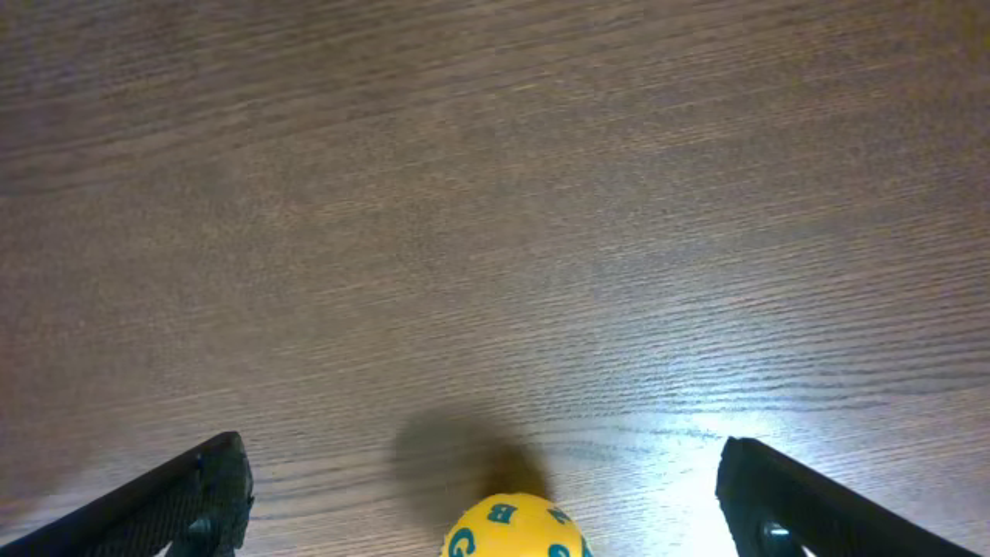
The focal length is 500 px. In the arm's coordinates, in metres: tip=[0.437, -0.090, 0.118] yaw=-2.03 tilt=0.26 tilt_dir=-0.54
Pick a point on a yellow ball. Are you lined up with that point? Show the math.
Yellow ball: pixel (514, 526)
Where the gripper would land: (485, 307)
Error right in the picture ~ 0.010 m
Error up in the picture ~ -0.077 m
Picture right, in the arm's axes = (cos(yaw), sin(yaw)) = (cos(-2.03), sin(-2.03)) = (-0.443, -0.896)
Picture up, in the arm's axes = (-sin(yaw), cos(yaw)) = (0.896, -0.443)
Move = error right * picture right + error up * picture up = 0.010 * (-0.443, -0.896) + (-0.077) * (0.896, -0.443) = (-0.073, 0.025) m
Target = tip + move = (0.437, -0.090) + (-0.073, 0.025) = (0.364, -0.065) m
Length of the move = sqrt((-0.073)**2 + 0.025**2) = 0.077 m
Lined up (within 0.02 m)? 0.077 >= 0.02, so no
